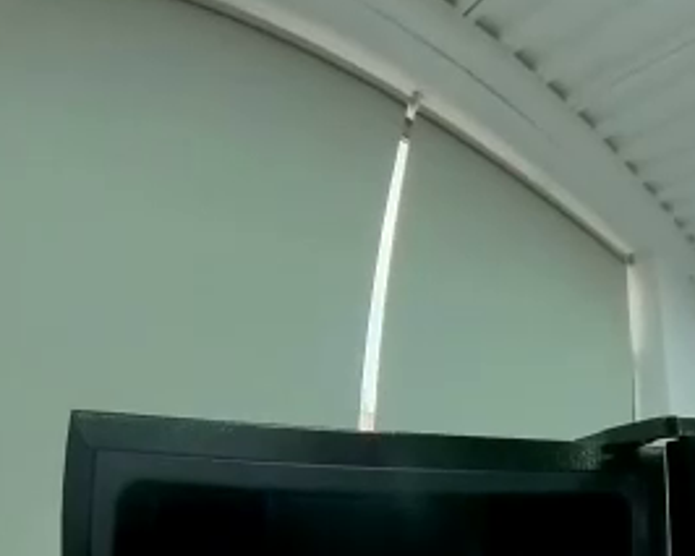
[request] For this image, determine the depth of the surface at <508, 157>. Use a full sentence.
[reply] From the look of it, the surface at <508, 157> is 1.94 meters from the camera.
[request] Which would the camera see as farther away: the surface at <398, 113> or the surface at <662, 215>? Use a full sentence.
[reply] Of the surface at <398, 113> and the surface at <662, 215>, the one with the larger depth is the surface at <662, 215>.
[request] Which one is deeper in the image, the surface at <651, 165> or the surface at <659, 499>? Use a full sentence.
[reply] In terms of distance to the camera, between the surface at <659, 499> and the surface at <651, 165> the larger belongs to the surface at <651, 165>.
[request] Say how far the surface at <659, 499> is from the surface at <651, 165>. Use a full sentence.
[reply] The distance of the surface at <659, 499> from the surface at <651, 165> is about 2.59 meters.
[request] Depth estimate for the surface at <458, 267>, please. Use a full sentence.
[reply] From the look of it, the surface at <458, 267> is 1.60 meters from the camera.
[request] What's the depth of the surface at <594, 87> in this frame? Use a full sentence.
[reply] The surface at <594, 87> has a depth from the camera of 1.79 meters.
